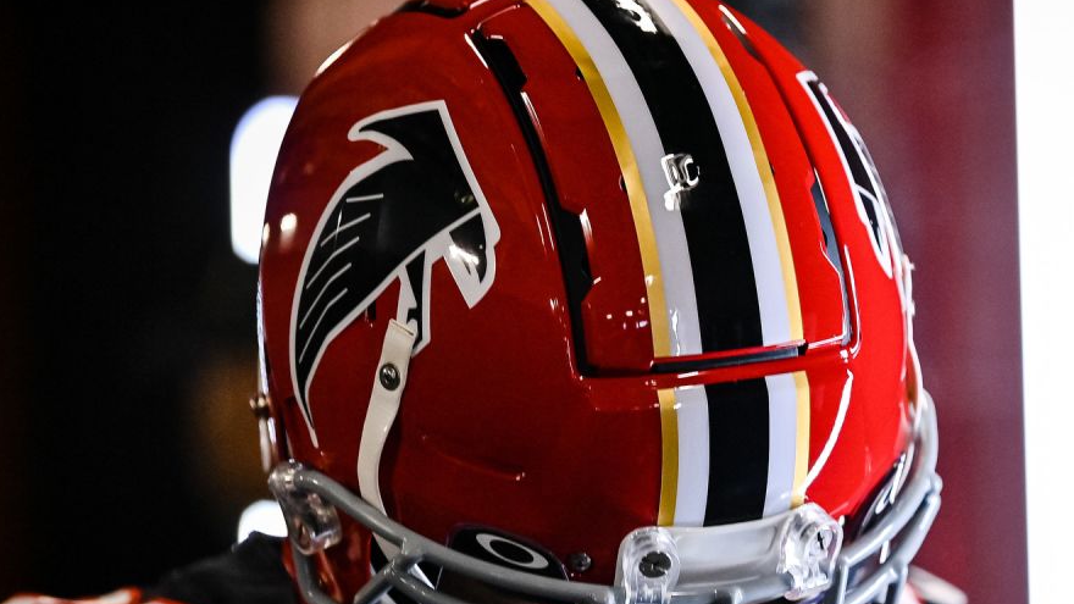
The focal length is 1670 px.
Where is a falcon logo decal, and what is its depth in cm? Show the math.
Position in the image: (392, 233)
Endpoints: (295, 393), (454, 131)
Size in pixels = sqrt((454 - 295)**2 + (393 - 131)**2) = 306 px
True size ~ 10.9 cm
Distance = focal length * true size / size in pixels = 1670 * 10.9 / 306 = 59.5 cm
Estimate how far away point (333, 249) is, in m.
0.60
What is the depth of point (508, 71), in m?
0.60
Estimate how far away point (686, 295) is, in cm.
56.3
